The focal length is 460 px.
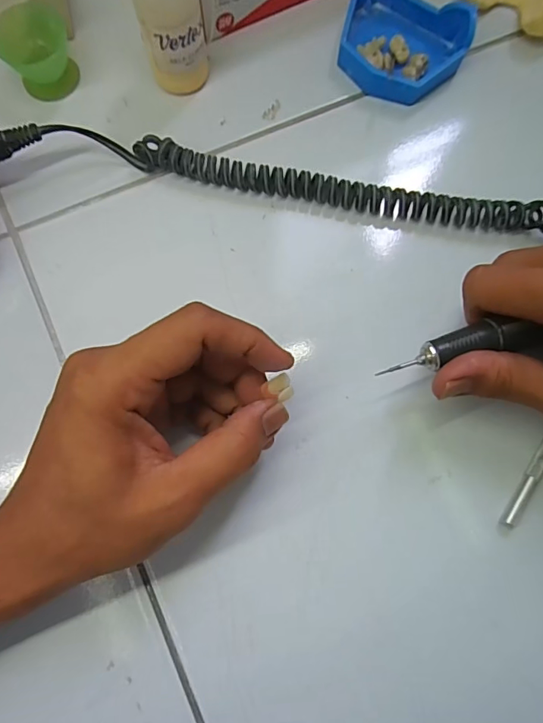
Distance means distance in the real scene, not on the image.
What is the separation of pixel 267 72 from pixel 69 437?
266 mm

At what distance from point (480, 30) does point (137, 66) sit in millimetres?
234

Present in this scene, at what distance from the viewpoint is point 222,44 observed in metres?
0.310

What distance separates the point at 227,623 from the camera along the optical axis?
0.759 ft

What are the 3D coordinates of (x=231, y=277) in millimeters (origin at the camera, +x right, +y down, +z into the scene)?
(-24, -50, 276)

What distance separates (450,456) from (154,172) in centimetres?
24.5

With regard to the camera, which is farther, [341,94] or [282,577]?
[341,94]

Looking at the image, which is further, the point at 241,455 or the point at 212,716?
the point at 212,716

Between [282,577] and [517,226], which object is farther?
[517,226]

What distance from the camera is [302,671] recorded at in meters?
0.227

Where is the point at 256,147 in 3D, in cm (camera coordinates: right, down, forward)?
(-0.9, -13.0, 28.5)

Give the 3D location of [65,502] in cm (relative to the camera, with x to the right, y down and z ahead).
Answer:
(-8.0, 5.5, 17.7)

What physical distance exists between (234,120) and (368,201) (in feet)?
0.335

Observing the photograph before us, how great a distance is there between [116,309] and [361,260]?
148 millimetres

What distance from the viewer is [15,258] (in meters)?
0.277

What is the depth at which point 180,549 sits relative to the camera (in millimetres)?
236

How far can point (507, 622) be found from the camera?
0.230 meters

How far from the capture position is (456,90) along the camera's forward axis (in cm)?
30.6

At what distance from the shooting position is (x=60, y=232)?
0.283 meters

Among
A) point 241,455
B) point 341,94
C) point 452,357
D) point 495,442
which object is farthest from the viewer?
point 341,94

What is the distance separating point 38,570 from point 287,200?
235mm

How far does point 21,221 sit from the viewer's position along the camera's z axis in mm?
283

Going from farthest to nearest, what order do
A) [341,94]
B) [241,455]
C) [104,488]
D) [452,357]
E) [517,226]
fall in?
1. [341,94]
2. [517,226]
3. [452,357]
4. [241,455]
5. [104,488]
